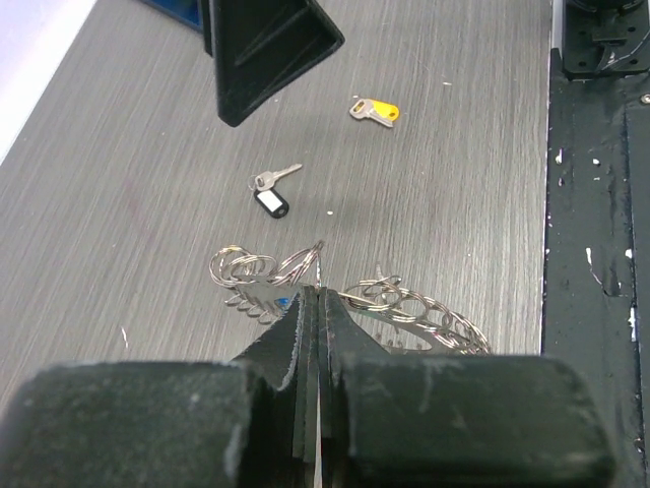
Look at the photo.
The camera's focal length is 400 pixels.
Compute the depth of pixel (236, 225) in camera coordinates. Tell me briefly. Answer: The camera's distance to pixel (236, 225) comes out to 41.3cm.
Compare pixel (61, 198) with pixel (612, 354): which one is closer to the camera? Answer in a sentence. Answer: In the depth comparison of pixel (61, 198) and pixel (612, 354), the closer one is pixel (612, 354).
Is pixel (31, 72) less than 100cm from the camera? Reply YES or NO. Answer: YES
